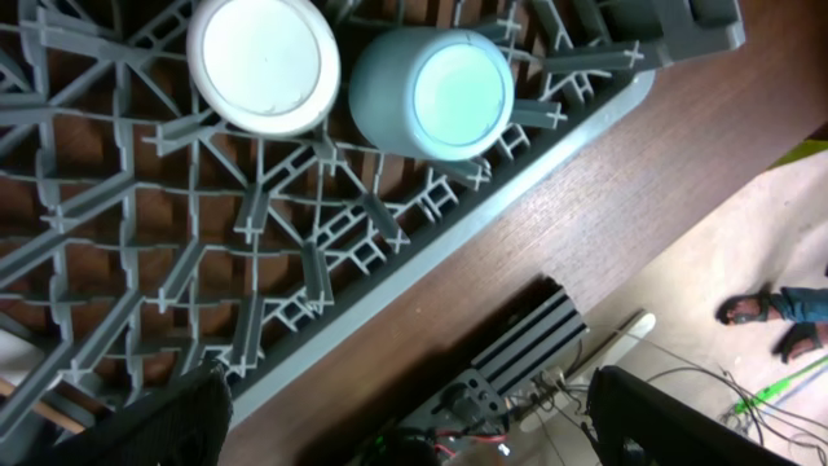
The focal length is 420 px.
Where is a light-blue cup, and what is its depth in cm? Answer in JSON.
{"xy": [432, 83], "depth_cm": 18.3}
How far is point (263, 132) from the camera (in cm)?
17.8
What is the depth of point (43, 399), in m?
0.275
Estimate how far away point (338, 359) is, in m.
0.346
